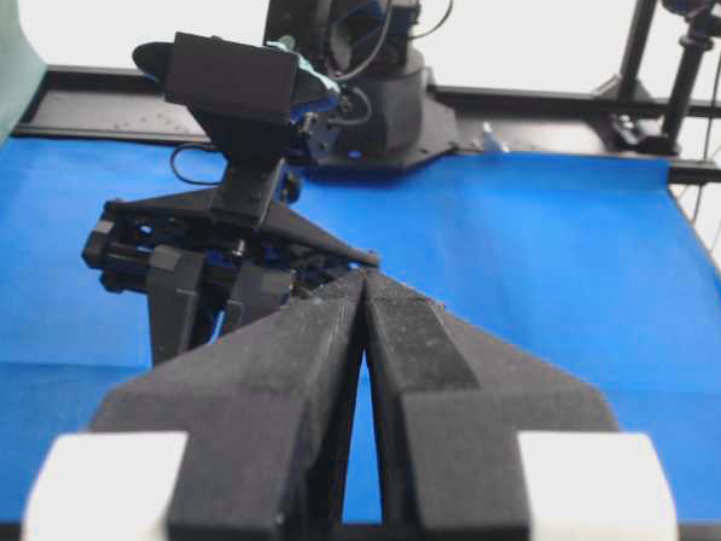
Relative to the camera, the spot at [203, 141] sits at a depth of 29 inches.
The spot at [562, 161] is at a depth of 29 inches.
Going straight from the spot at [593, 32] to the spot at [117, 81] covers 23 inches.
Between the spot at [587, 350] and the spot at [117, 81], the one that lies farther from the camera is the spot at [117, 81].
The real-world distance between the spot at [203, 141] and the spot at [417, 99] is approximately 8 inches.
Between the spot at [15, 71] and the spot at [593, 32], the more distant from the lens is the spot at [593, 32].
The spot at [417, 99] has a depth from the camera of 29 inches.
